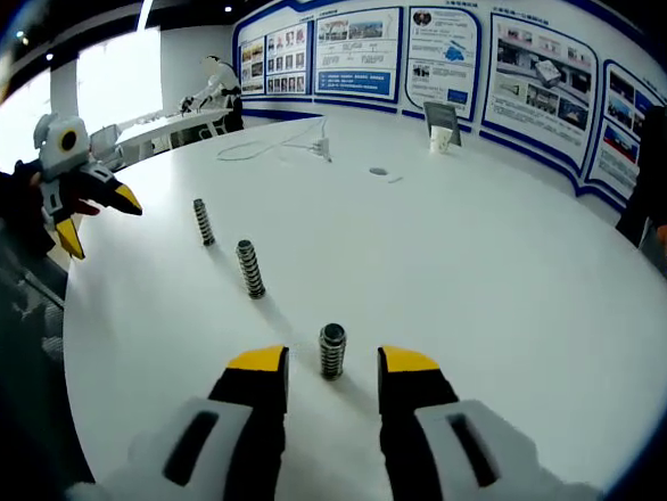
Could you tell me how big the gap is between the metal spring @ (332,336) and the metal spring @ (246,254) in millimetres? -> approximately 89 millimetres
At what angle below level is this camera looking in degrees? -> approximately 39°
